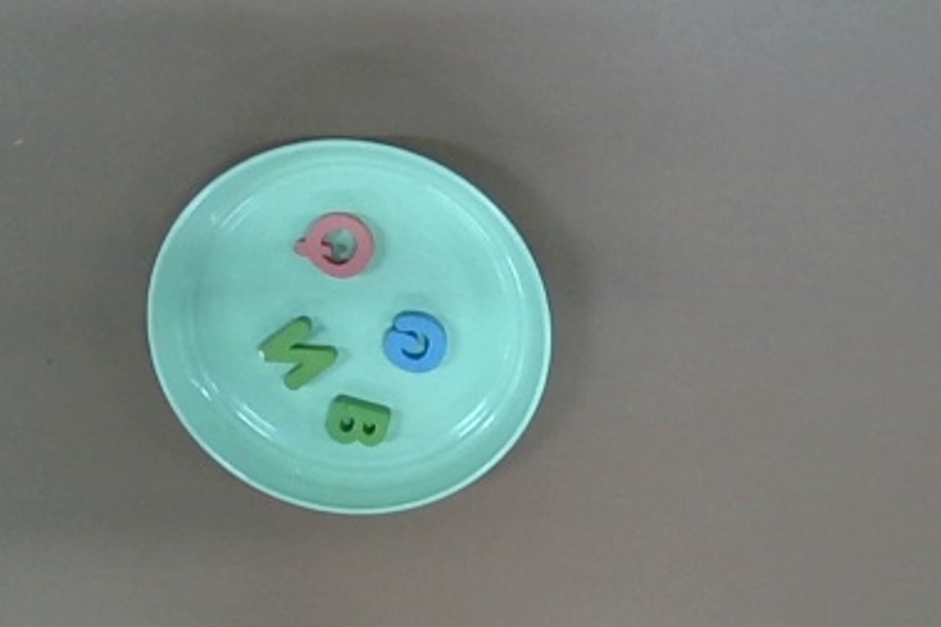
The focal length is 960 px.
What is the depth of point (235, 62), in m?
0.449
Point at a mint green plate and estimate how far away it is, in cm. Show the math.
Pixel: (230, 277)
Edge pixels: (149, 327), (549, 327)
Size in the image = 549 - 149 = 400 px
True size ≈ 19.6 cm
Distance = focal length * true size / size in the image = 960 * 19.6 / 400 = 47.0 cm
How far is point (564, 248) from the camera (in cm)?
48.2
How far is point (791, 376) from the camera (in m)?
0.508
